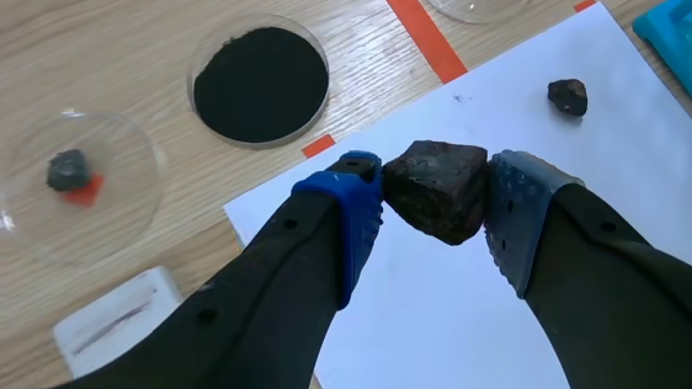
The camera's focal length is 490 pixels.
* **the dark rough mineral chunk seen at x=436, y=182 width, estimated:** 3.0 centimeters
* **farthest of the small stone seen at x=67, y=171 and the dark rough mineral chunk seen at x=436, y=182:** the small stone
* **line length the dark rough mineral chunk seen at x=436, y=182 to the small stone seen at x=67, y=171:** 23.1 centimeters
